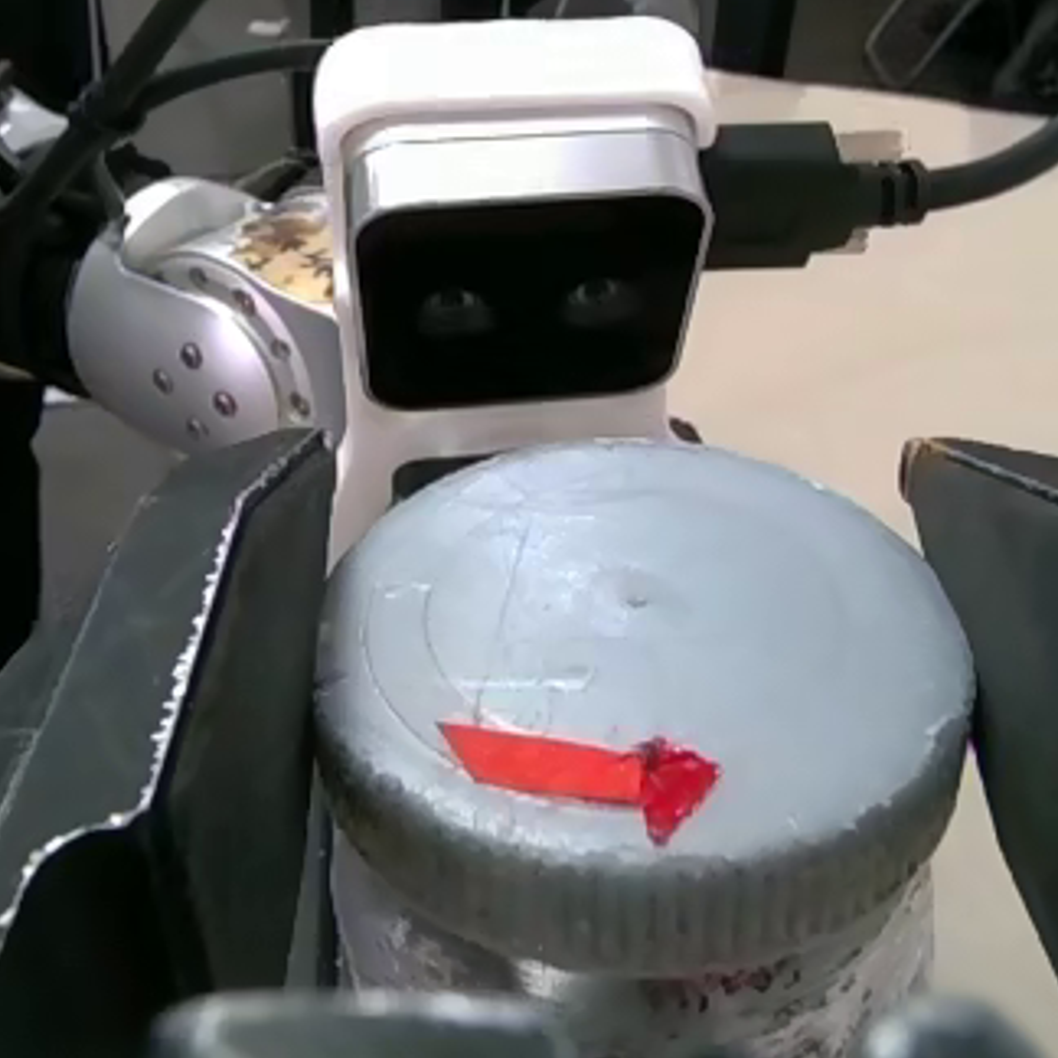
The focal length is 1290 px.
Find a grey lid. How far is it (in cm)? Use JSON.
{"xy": [602, 589], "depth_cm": 8.9}
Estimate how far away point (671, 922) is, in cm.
7.2
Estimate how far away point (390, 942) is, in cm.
8.2
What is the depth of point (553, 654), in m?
0.084
